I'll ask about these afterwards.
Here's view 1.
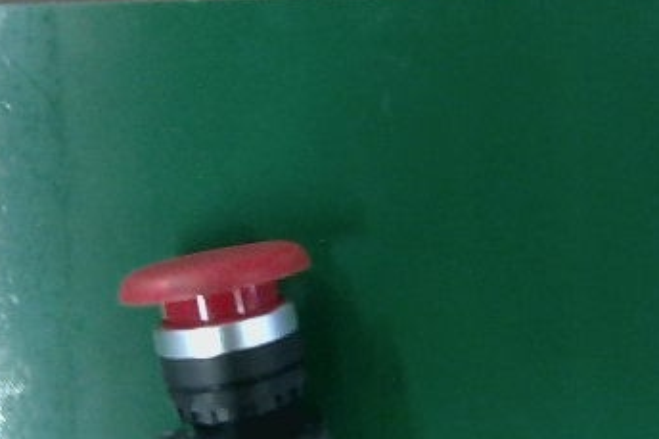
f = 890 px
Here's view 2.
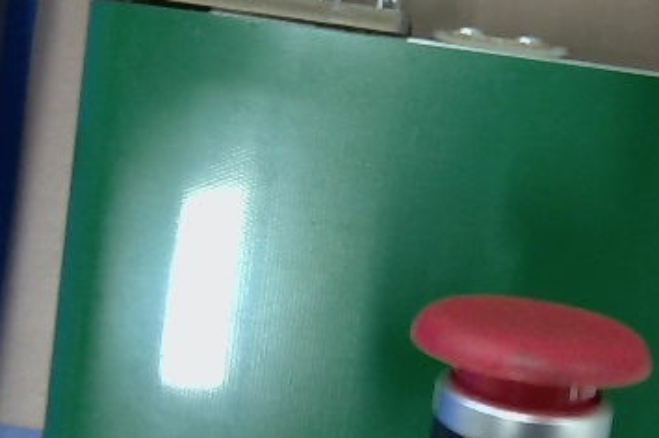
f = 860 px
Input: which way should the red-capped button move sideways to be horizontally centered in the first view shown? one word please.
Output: right
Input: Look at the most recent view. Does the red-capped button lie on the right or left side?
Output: right
